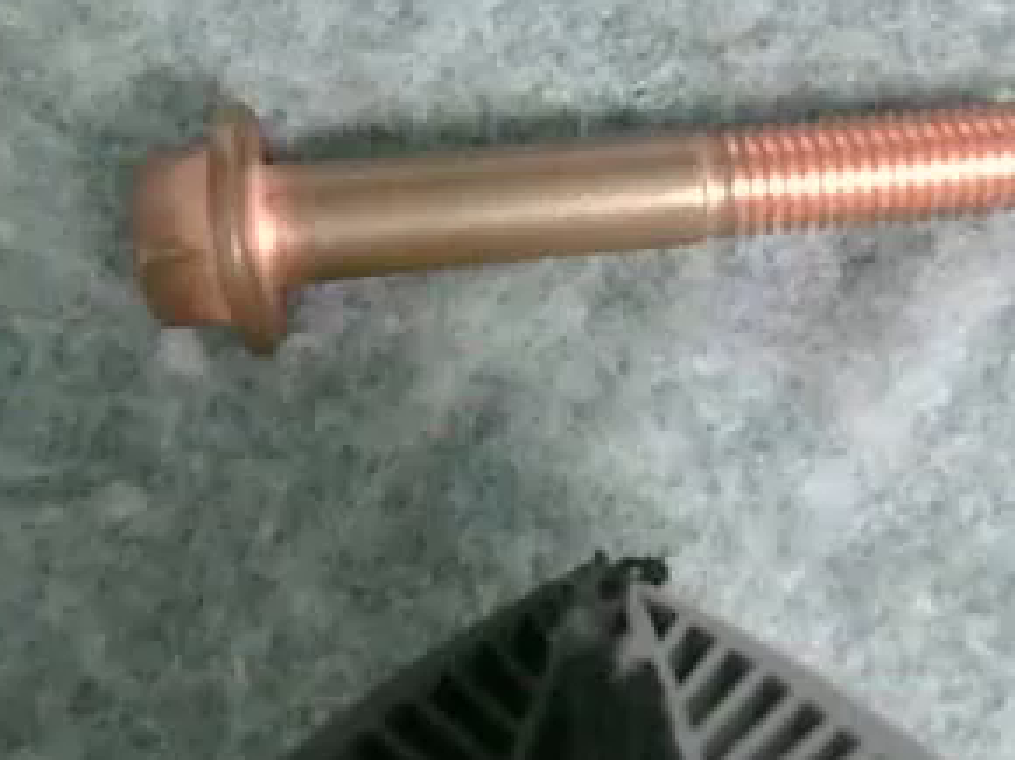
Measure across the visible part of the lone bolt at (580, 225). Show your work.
Physical size ≈ 5.9 cm
Edge pixels: (131, 232), (873, 222)
Size in pixels = sqrt((873 - 131)^2 + (232 - 222)^2) = 742 px
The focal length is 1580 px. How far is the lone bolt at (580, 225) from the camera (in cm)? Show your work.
Distance from the camera = focal length * physical size / size in pixels = 1580 * 5.9 / 742 = 12.6 cm
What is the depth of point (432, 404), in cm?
13.4
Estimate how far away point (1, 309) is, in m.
0.13
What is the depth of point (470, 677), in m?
0.11
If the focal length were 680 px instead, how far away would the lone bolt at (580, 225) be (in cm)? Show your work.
Distance from the camera = focal length * physical size / size in pixels = 680 * 5.9 / 742 = 5.4 cm
